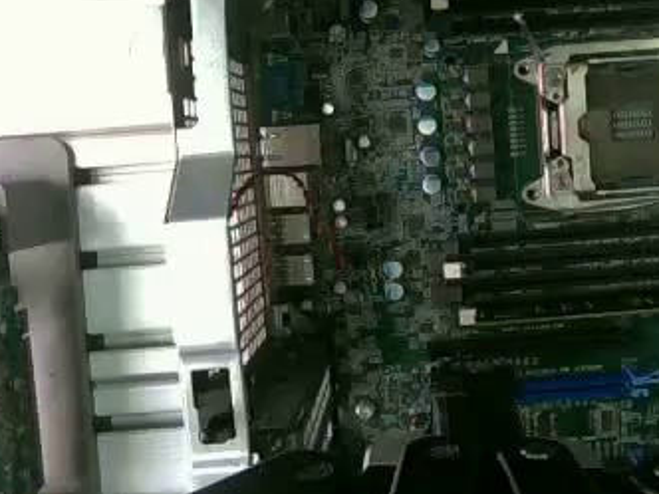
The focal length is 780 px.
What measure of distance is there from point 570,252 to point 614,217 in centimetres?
2.5

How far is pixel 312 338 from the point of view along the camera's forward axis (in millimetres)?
348

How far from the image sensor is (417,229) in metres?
0.348

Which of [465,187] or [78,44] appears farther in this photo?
[78,44]

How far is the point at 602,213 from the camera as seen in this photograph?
33.8cm

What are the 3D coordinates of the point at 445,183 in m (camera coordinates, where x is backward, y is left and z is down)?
(-0.344, -0.052, -0.028)

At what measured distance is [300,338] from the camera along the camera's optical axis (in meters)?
0.342

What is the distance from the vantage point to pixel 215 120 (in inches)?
8.58

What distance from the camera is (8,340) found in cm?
35.5

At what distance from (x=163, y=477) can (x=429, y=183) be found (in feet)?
0.626

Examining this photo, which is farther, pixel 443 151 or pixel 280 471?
pixel 443 151

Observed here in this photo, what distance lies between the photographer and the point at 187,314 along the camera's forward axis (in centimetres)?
21.0

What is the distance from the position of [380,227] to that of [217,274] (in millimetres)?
149

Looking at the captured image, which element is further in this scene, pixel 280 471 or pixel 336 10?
pixel 336 10

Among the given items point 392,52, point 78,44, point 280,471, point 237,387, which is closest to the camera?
point 280,471

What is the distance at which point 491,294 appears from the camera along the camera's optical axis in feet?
1.123

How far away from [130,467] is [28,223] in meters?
0.127

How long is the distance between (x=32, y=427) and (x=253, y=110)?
178mm

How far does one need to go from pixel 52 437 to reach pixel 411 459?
0.324m

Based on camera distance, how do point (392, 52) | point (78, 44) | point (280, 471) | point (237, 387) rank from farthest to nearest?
point (78, 44) → point (392, 52) → point (237, 387) → point (280, 471)

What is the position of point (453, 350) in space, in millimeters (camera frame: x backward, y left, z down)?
(-353, -56, 46)

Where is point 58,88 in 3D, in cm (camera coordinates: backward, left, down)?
(-37.7, 12.6, -7.5)

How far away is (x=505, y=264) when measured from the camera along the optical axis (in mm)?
342
